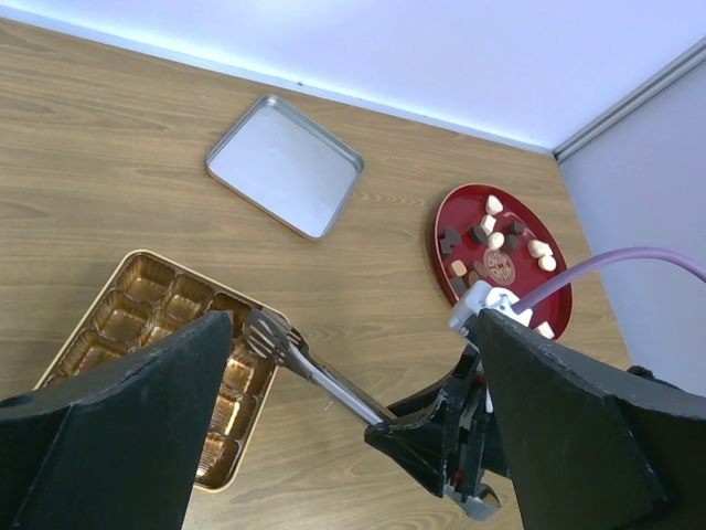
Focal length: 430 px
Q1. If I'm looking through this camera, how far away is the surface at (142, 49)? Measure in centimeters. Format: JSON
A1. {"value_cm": 58.4}

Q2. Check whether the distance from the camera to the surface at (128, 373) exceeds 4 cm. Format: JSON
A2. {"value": true}

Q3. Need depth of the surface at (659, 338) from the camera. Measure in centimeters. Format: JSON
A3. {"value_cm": 82.4}

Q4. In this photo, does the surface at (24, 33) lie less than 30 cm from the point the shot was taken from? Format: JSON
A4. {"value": false}

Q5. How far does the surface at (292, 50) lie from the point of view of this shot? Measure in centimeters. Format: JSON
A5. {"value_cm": 65.3}

